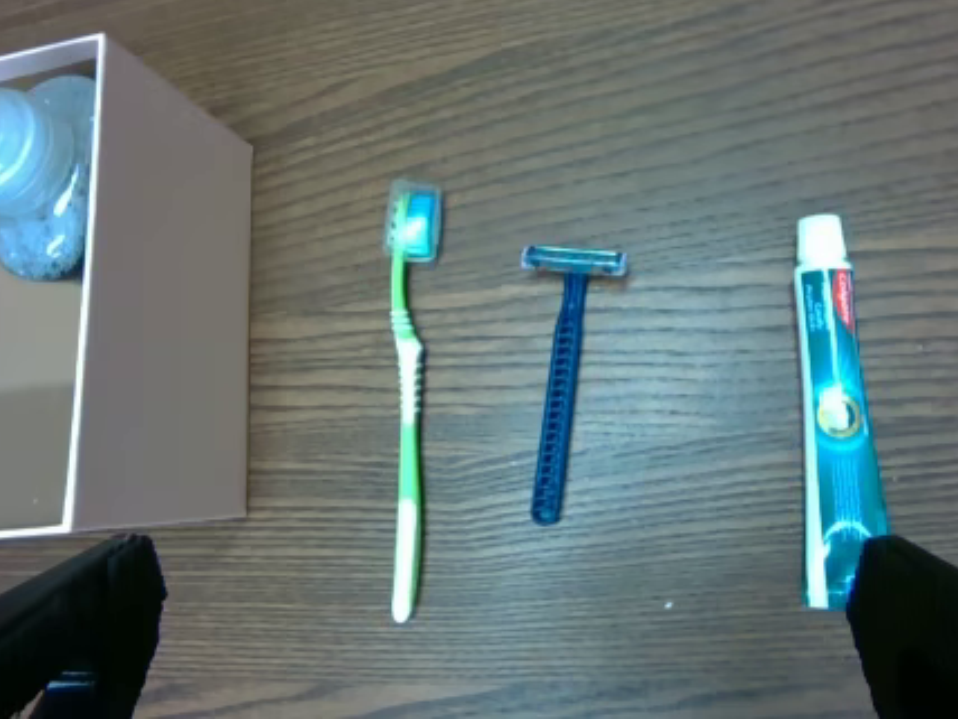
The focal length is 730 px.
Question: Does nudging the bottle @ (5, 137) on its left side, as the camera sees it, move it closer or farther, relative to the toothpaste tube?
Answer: closer

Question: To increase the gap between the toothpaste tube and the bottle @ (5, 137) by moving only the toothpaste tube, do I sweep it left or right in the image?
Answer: right

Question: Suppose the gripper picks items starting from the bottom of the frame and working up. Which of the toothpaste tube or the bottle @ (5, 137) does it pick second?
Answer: the bottle

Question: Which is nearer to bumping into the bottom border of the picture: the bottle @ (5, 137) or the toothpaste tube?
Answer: the toothpaste tube

